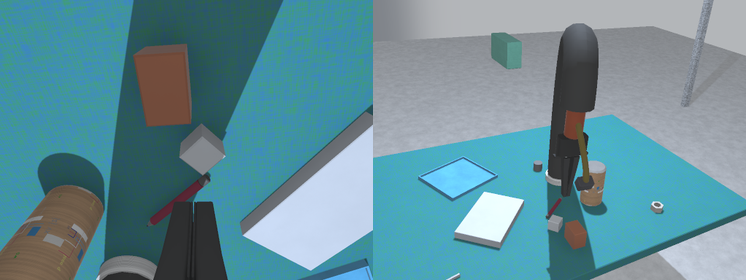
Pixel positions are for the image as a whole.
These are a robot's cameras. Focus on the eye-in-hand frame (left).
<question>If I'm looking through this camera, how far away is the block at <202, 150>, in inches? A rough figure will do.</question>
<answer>8 in.</answer>
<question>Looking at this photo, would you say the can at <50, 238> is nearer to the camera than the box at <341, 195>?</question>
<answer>Yes.</answer>
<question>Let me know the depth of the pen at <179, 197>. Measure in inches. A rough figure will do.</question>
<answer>10 in.</answer>
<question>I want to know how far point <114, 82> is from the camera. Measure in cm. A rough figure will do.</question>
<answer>21 cm.</answer>
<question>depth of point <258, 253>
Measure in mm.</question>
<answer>322 mm.</answer>
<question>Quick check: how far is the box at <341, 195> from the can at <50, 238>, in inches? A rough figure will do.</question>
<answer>11 in.</answer>
